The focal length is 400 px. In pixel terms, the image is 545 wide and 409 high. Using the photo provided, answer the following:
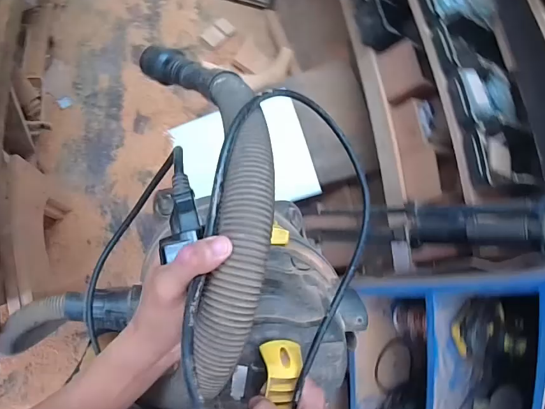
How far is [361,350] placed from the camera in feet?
2.739

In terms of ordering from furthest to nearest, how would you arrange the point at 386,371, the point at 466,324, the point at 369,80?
the point at 369,80
the point at 386,371
the point at 466,324

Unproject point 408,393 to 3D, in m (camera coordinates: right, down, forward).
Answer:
(0.360, 0.464, 0.868)

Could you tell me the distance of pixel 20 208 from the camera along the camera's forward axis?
76.9cm

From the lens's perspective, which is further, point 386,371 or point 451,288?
point 386,371

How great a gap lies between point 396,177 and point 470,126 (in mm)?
290

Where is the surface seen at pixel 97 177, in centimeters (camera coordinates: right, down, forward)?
(-62.2, -10.0, 130.8)

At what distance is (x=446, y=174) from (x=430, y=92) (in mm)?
209

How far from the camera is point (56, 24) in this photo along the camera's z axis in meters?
1.250

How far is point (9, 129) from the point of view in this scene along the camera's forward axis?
34.94 inches

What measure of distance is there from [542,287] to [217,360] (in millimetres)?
467

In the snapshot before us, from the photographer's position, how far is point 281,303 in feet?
1.396

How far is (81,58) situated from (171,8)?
1.591 ft

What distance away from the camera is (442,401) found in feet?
2.047

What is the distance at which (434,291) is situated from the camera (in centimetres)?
64.7

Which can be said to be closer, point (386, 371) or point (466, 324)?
point (466, 324)

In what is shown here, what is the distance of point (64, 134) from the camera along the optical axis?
1.246 m

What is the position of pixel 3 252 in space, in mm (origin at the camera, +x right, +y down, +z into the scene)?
(-585, 103, 710)

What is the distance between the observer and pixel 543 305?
0.444 m

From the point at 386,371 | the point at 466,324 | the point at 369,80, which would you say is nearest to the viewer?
the point at 466,324

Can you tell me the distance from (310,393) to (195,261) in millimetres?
215

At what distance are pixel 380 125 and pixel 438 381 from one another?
68.6cm
